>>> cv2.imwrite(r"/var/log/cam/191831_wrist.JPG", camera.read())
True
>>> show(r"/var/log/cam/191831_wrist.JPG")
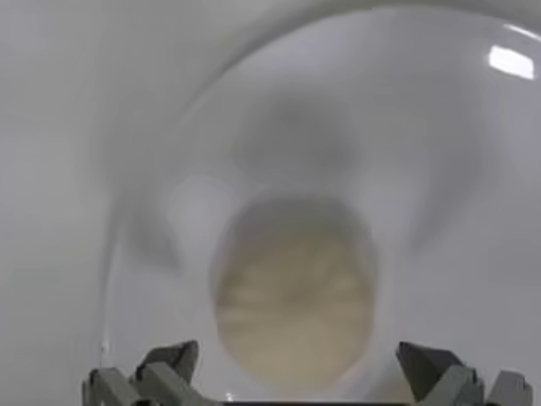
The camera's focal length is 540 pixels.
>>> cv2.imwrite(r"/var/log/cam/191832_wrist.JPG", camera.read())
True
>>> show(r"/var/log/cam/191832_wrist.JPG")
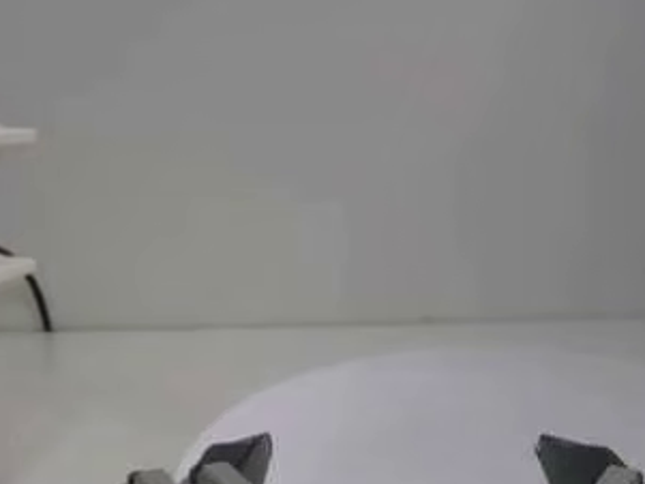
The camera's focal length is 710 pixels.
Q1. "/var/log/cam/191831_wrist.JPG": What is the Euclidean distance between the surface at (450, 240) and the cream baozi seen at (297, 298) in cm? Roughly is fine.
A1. 9 centimeters

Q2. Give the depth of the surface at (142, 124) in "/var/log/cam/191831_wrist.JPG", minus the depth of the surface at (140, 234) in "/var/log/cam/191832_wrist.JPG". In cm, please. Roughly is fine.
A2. -39 centimeters

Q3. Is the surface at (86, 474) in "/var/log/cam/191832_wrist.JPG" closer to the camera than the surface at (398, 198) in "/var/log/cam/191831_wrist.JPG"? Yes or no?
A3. no

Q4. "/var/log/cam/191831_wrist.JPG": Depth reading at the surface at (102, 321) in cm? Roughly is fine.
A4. 27 centimeters

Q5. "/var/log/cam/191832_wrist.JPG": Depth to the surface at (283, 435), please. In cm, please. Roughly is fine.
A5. 39 centimeters

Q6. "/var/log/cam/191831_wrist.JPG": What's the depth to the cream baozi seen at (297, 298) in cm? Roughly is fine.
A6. 27 centimeters

